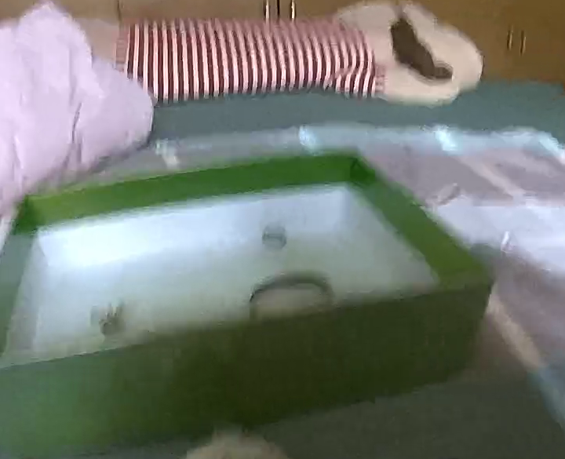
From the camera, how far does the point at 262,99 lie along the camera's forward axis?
898 millimetres

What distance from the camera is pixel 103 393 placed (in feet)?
0.660

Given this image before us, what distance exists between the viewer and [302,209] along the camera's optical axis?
16.61 inches

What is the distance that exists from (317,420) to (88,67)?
0.540 m

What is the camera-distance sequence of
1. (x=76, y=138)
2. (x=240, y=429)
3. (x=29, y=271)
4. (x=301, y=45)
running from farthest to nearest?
(x=301, y=45) → (x=76, y=138) → (x=29, y=271) → (x=240, y=429)

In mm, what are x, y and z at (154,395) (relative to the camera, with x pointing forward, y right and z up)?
(210, -60, -77)

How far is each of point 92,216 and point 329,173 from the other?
0.200 m

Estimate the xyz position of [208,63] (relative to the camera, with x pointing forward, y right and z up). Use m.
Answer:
(0.896, -0.136, 0.328)

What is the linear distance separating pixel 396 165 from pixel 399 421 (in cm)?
39.5

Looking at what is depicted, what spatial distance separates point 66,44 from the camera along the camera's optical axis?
1.939ft

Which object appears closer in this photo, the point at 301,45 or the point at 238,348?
the point at 238,348

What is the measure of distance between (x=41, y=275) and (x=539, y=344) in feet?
1.210

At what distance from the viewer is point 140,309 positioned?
1.070 ft

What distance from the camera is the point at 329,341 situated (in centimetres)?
22.6

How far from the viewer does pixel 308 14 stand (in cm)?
114.6

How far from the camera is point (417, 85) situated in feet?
2.954

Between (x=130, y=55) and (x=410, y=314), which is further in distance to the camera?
(x=130, y=55)

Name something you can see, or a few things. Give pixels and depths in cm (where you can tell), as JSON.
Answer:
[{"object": "box", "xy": [238, 372], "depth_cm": 21.8}, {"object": "ring", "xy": [275, 236]}, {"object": "bangle", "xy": [290, 293]}]
